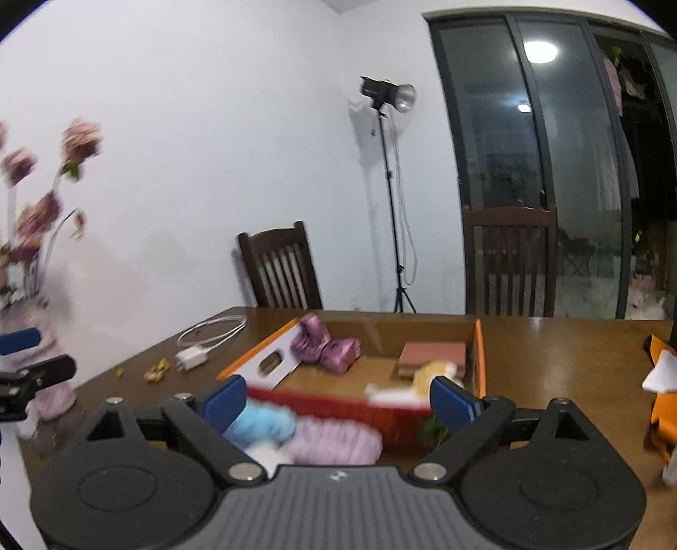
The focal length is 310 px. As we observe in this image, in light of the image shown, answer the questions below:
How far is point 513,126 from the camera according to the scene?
1531 mm

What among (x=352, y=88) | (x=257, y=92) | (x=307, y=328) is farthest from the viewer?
(x=352, y=88)

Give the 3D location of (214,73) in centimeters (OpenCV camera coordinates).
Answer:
(-45.1, -83.3, 83.6)

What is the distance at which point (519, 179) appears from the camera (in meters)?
1.642

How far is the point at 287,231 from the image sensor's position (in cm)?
123.1

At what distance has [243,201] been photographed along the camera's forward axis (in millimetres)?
1049

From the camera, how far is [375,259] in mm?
2121

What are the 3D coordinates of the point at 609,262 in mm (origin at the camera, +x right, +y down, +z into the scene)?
(1771, -288, 1489)

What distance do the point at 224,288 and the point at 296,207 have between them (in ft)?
1.789

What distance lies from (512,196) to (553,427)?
2074 millimetres

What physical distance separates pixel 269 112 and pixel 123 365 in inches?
43.34

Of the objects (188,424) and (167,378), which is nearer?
(188,424)

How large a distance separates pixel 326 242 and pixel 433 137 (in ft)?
3.200

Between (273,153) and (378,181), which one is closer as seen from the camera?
(273,153)

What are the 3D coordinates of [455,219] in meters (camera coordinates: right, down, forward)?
(0.718, -0.532, 1.807)

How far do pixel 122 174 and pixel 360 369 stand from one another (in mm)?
763

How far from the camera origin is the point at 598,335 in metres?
0.458

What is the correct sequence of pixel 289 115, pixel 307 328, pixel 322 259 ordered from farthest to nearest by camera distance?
1. pixel 322 259
2. pixel 289 115
3. pixel 307 328

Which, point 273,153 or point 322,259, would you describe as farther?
point 322,259

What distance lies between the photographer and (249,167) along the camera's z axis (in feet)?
3.478

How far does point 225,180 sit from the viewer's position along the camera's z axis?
965 millimetres

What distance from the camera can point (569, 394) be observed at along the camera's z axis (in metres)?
0.337

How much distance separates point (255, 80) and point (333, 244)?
925mm
